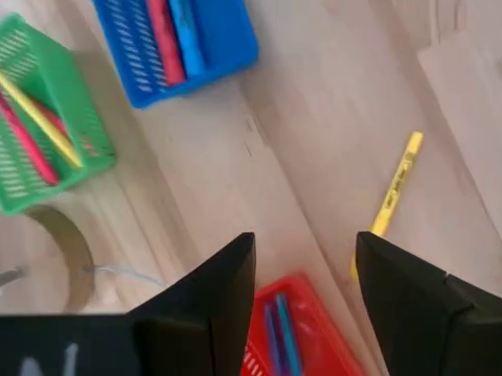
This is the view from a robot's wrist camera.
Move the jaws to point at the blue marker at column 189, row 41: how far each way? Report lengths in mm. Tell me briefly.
That's 87 mm left and 78 mm up.
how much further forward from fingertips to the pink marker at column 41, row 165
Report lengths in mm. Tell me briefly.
241 mm in the pointing direction.
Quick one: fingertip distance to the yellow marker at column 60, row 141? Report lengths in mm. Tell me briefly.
Looks like 333 mm.
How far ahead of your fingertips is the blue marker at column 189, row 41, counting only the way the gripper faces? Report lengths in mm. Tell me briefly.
Estimated 223 mm.
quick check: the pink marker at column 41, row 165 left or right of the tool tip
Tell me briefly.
That's left.
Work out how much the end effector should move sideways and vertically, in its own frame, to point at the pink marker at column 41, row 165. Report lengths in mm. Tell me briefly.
You'd move 258 mm left and 39 mm down.
